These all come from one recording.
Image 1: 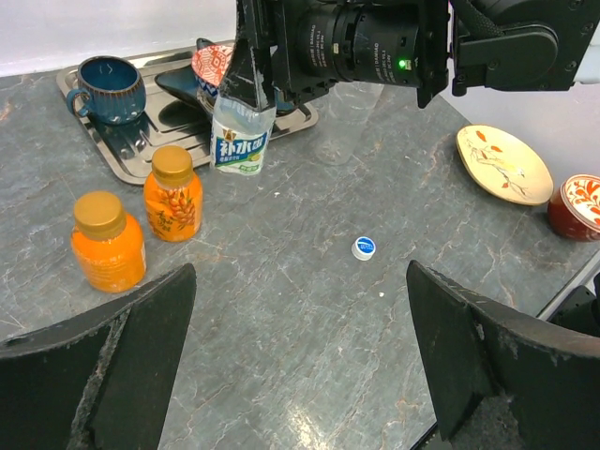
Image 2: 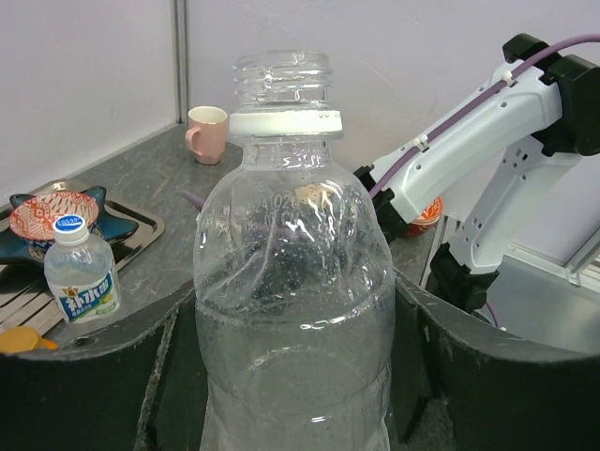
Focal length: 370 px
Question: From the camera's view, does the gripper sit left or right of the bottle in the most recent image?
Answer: right

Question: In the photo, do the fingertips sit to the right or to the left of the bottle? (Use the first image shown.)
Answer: right

